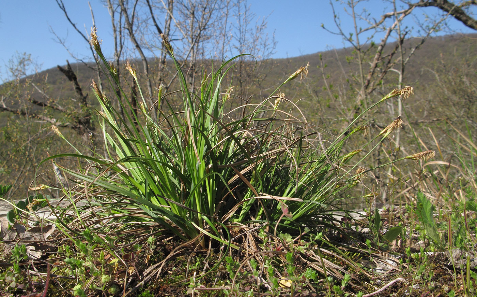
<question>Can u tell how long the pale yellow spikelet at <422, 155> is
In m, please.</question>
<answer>About 0.022 m.</answer>
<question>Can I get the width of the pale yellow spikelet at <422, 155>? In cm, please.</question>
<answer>About 0.6 cm.</answer>
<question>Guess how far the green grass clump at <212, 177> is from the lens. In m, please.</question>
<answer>About 0.248 m.</answer>
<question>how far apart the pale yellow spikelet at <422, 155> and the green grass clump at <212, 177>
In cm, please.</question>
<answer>About 15.6 cm.</answer>
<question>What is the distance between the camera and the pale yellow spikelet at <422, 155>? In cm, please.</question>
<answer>About 23.8 cm.</answer>
